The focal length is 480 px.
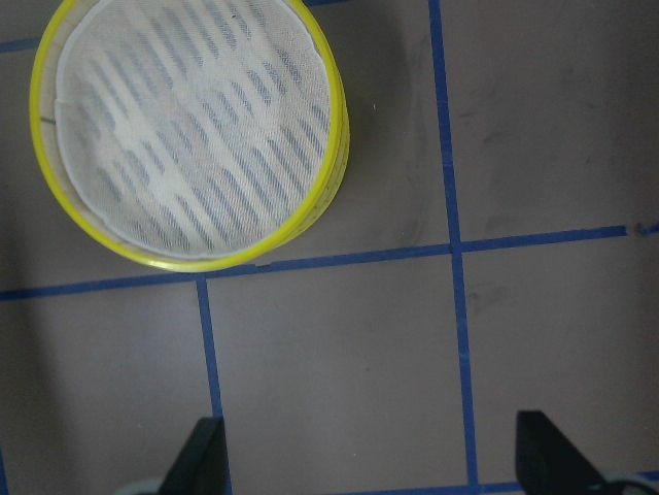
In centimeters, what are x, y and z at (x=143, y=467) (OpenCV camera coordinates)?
(-19.5, 22.7, 48.2)

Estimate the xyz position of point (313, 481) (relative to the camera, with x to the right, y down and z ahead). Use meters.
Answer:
(-0.022, 0.235, 0.472)

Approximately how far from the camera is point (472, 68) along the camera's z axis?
0.425 m

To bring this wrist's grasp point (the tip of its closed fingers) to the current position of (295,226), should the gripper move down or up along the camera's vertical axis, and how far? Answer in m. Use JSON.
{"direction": "up", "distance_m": 0.073}

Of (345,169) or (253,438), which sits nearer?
(345,169)

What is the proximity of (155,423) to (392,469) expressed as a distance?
240 millimetres

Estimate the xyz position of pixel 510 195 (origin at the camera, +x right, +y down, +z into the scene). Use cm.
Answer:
(15.9, -4.5, 43.4)

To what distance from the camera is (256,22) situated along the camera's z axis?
0.351m

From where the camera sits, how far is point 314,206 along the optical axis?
0.338 metres

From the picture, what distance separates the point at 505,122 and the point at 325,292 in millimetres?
226

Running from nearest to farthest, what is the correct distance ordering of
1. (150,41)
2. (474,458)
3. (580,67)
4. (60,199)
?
(60,199) < (150,41) < (580,67) < (474,458)

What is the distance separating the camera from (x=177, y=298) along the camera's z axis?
0.462 metres

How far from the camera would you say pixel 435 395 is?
456 mm

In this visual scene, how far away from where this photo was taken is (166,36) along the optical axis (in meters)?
0.355

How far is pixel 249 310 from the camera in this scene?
459mm

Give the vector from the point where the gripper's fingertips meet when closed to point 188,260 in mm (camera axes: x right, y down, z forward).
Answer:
(-118, -48, 189)

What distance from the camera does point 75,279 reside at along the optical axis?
46.6 centimetres

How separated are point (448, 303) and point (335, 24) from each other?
0.906ft

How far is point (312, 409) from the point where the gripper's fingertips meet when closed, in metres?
0.324

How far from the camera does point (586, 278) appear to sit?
437 mm

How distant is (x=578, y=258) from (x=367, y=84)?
0.821ft

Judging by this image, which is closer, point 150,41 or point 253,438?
point 150,41

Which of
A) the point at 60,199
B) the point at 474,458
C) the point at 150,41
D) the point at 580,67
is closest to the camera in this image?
the point at 60,199

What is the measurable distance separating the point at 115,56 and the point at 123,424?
34.8 cm

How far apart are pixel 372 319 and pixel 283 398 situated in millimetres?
118

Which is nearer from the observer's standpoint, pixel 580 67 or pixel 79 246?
pixel 580 67

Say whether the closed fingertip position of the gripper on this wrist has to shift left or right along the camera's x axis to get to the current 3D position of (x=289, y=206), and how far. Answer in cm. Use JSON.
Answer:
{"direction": "left", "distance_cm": 4.6}
